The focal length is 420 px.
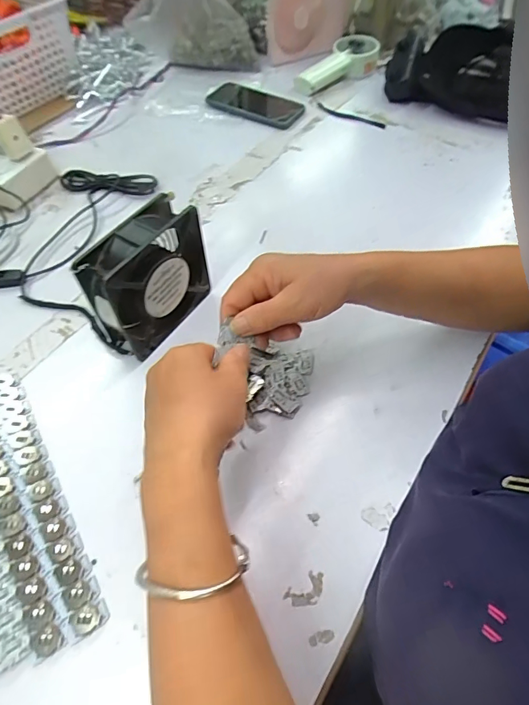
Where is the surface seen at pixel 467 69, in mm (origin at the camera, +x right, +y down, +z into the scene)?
(355, -496, 728)

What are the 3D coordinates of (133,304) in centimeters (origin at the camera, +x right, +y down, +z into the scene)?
(-12.0, -4.4, 37.9)

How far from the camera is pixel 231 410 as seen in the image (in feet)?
0.866

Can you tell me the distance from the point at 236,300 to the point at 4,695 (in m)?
0.315

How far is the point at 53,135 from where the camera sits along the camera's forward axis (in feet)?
2.131

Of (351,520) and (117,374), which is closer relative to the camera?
(351,520)

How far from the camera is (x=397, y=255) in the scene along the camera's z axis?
0.362m

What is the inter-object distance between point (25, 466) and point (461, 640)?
347mm

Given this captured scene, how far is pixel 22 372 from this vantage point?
421 millimetres

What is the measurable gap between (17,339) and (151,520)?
1.040ft

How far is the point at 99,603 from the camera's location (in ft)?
1.004

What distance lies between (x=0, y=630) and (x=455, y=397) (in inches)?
16.21

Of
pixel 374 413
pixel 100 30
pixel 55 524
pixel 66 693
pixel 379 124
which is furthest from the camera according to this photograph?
pixel 100 30

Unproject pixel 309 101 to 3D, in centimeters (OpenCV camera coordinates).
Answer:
(8.1, -45.5, 75.4)

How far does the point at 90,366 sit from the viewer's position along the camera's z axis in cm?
42.7

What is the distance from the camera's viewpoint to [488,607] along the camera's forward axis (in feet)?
0.587

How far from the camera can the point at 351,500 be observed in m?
0.347

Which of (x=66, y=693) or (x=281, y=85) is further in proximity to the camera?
(x=281, y=85)

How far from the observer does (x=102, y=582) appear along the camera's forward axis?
0.315 metres

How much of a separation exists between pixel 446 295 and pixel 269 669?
0.316m

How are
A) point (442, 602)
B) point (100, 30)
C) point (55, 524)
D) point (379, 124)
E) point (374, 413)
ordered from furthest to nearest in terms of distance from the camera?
point (100, 30) > point (379, 124) > point (374, 413) > point (55, 524) > point (442, 602)

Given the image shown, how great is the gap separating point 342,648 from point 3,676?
0.759ft

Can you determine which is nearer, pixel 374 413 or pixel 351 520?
pixel 351 520
